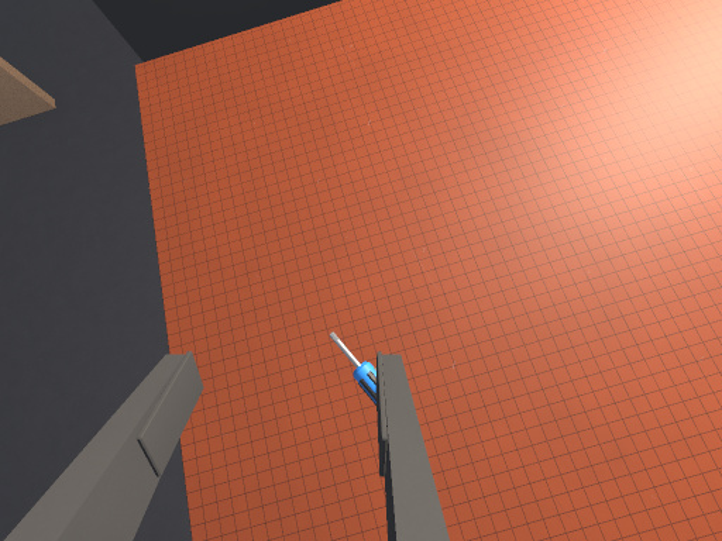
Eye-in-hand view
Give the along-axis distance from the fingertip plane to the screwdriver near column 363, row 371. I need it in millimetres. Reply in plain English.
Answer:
The gripper's remaining advance to be level with the screwdriver near column 363, row 371 is 142 millimetres.
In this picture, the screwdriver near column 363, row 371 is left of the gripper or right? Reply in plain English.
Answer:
Relative to the gripper, the screwdriver near column 363, row 371 is on the right.
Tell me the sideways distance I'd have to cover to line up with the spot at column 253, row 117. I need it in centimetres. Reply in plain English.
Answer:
With respect to the gripper tips, the lateral displacement of the spot at column 253, row 117 is 10.7 centimetres to the left.
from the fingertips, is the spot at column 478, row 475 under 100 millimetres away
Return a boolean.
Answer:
False
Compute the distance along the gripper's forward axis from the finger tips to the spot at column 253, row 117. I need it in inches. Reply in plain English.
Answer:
The axial distance from the jaws to the spot at column 253, row 117 is 14.9 inches.
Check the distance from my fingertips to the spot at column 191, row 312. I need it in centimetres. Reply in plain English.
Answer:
The straight-line distance between the gripper tips and the spot at column 191, row 312 is 29.5 centimetres.
